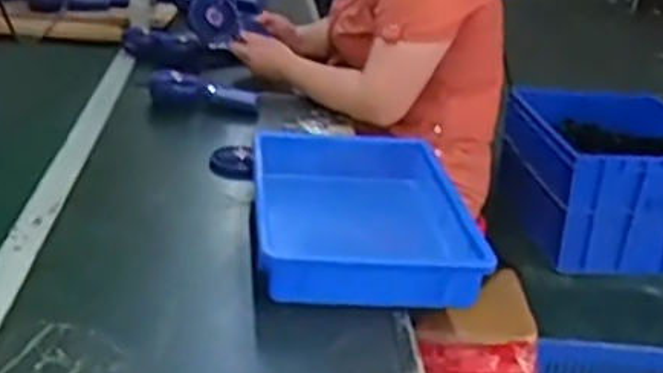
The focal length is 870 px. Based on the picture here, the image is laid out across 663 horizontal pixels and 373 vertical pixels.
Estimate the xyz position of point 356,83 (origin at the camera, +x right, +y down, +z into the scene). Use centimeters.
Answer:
(4.2, -17.1, 144.7)

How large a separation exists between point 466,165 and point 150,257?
0.75m

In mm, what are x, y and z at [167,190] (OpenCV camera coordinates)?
(-215, 5, 1136)

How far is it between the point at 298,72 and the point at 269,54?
6.7 cm

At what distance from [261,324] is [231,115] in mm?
595

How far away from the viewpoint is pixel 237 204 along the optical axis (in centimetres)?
106.6

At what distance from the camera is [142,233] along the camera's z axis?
1006 millimetres

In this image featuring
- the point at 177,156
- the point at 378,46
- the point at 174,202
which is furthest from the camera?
the point at 378,46

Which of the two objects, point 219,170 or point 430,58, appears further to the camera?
point 430,58

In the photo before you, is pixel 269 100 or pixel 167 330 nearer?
pixel 167 330

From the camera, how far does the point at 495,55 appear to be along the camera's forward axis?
1.44 metres

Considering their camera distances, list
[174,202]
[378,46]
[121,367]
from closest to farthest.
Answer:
1. [121,367]
2. [174,202]
3. [378,46]

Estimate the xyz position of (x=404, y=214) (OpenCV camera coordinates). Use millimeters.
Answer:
(92, 36, 1108)

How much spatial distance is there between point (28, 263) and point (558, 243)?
178.2 cm

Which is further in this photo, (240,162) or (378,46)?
(378,46)

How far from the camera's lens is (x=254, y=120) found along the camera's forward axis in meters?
1.38

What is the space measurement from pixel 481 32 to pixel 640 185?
3.729 feet

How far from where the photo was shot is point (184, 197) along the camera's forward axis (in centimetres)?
110.8

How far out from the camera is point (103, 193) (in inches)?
42.82

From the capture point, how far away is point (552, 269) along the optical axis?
242.6 centimetres

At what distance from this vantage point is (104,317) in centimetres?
83.0

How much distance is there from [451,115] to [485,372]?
0.48m

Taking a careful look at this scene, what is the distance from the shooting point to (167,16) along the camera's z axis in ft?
6.28
